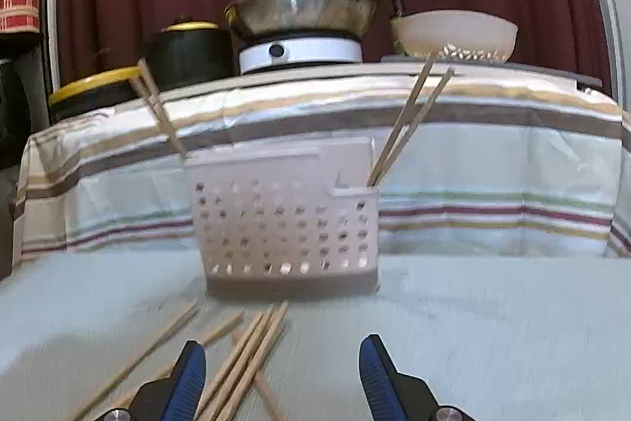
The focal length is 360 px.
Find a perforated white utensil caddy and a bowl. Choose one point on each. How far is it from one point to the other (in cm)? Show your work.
Perforated white utensil caddy: at (289, 214), depth ≈ 32.8 cm
Bowl: at (461, 34), depth ≈ 43.0 cm
Offset across the image ≈ 41.6 cm
Depth offset = 43.0 - 32.8 = 10.2 cm
Distance = √(offset across the image² + depth offset²) = √(41.6² + 10.2²) = 42.8 cm
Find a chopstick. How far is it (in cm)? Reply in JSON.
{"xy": [178, 322], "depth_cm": 33.8}
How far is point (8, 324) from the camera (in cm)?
35.3
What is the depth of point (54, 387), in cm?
25.2
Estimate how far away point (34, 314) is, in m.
0.374
